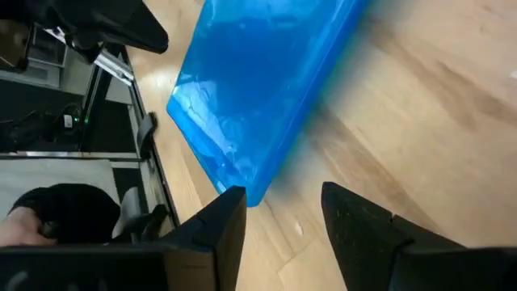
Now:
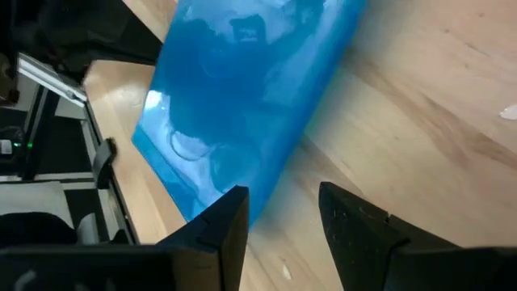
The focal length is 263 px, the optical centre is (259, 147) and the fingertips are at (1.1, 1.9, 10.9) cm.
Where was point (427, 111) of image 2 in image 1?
[439, 77]
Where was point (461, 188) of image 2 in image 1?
[467, 149]
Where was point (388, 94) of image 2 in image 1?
[402, 61]
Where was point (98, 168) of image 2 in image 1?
[140, 140]
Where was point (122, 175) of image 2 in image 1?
[162, 146]
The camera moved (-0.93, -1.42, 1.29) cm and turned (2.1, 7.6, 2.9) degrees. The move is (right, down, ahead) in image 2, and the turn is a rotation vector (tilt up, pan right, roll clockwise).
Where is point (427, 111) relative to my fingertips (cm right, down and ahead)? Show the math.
Match in image 1: (439, 77)
Lens distortion: small
Without the rotation = (439, 77) rotated by (-2.1, -7.6, -2.9) degrees = (387, 85)
Parallax in x = 387 − 427 = -40 px
Pixels from centre = 387 − 259 = 128 px
Depth = (focal length × move right − pixels from centre × move ahead) / parallax = (263 × (-0.93) − 128 × 1.29) / (-40) = (-244.59 − 165.12) / (-40) = -409.71 / (-40) = 10.2 cm
Right of the camera = (x − centre x) × depth / focal length = (427 − 259) × 10.2 / 263 = 6.5 cm
Down from the camera = (y − centre y) × depth / focal length = (111 − 147) × 10.2 / 263 = -1.4 cm
From the fingertips = (right, down, depth) − fingertips = (6.5, -1.4, 10.2) − (1.1, 1.9, 10.9) = (5.4, -3.3, -0.7) cm
If I closed now, would that point be between the fingertips? no
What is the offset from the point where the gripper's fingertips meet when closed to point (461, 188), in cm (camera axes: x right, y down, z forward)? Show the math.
Match in image 1: (467, 149)
Lens distortion: small
Without the rotation = (467, 149) rotated by (-2.1, -7.6, -2.9) degrees = (416, 149)
Parallax in x = 416 − 461 = -45 px
Pixels from centre = 416 − 259 = 157 px
Depth = (focal length × move right − pixels from centre × move ahead) / parallax = (263 × (-0.93) − 157 × 1.29) / (-45) = (-244.59 − 202.53) / (-45) = -447.12 / (-45) = 9.9 cm
Right of the camera = (x − centre x) × depth / focal length = (461 − 259) × 9.9 / 263 = 7.6 cm
Down from the camera = (y − centre y) × depth / focal length = (188 − 147) × 9.9 / 263 = 1.5 cm
From the fingertips = (right, down, depth) − fingertips = (7.6, 1.5, 9.9) − (1.1, 1.9, 10.9) = (6.5, -0.4, -1.0) cm
If I closed now, would that point be between the fingertips? no
